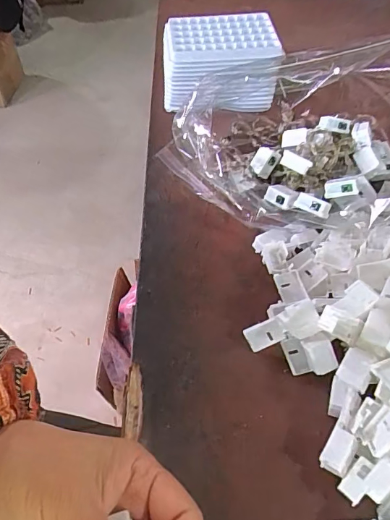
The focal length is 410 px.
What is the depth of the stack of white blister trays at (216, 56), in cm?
48.8
